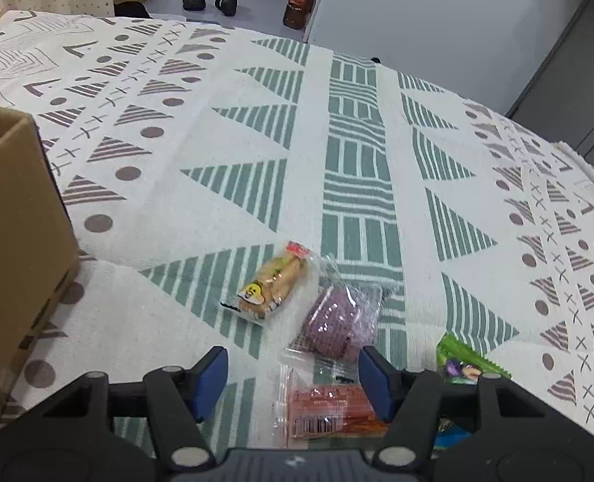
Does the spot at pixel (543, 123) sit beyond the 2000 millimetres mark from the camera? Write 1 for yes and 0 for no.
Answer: 0
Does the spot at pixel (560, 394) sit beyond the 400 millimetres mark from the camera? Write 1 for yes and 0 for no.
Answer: 0
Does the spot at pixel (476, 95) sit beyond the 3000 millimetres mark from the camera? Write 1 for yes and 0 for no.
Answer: 0
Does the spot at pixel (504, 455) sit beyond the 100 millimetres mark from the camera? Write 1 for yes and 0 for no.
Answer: 0
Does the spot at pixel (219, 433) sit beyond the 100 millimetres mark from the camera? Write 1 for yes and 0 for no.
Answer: 1
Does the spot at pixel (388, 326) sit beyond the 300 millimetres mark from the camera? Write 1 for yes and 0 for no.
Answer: 0
